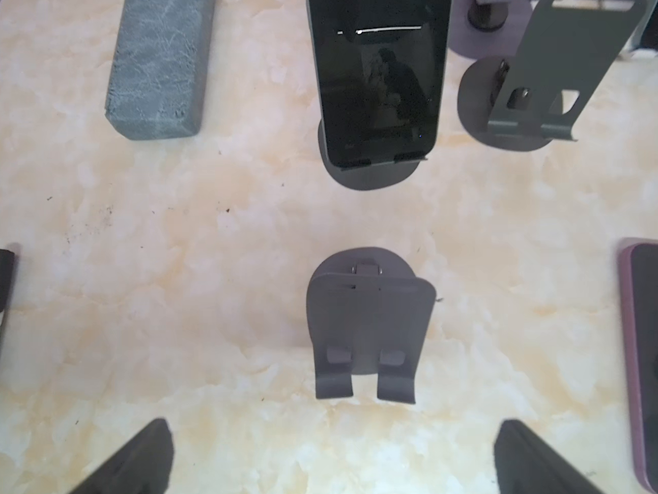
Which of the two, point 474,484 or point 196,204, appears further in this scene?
point 196,204

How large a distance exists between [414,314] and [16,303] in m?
0.296

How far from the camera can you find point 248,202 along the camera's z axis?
0.269 metres

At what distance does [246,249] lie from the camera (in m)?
0.259

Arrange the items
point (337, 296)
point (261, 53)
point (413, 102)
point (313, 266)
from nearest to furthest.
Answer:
point (337, 296), point (413, 102), point (313, 266), point (261, 53)

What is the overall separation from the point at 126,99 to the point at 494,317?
0.308 metres

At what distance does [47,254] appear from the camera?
0.269 m

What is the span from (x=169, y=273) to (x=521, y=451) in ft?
0.799

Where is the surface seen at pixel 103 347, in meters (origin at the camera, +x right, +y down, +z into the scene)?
(-0.162, 0.068, 0.249)

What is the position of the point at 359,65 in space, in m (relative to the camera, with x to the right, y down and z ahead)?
(0.016, -0.090, 0.180)

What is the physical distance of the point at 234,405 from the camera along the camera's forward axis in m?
0.233

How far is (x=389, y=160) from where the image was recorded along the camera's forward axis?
0.223 m

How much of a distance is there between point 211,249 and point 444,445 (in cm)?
20.5

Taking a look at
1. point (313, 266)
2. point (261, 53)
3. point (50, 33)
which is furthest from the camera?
point (50, 33)

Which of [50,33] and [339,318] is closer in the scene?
[339,318]

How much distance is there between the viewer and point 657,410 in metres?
0.211

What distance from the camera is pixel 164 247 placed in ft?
0.867

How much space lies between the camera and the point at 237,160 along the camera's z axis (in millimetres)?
279

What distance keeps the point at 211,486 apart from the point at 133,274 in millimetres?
150

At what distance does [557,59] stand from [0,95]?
17.63 inches

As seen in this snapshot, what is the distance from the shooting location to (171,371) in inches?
9.51

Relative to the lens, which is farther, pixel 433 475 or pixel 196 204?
pixel 196 204

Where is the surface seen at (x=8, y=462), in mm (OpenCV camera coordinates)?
(-215, 136, 234)
